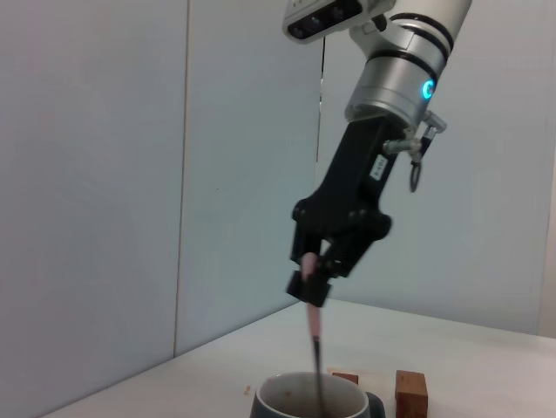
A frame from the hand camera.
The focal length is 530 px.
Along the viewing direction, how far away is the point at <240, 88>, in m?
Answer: about 0.77 metres
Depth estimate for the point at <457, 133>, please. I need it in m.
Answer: about 0.93 metres
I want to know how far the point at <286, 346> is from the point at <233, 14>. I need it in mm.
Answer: about 466 millimetres
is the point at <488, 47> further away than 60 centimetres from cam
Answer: yes
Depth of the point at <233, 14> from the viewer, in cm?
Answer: about 74 centimetres
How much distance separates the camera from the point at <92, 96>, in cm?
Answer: about 53 centimetres
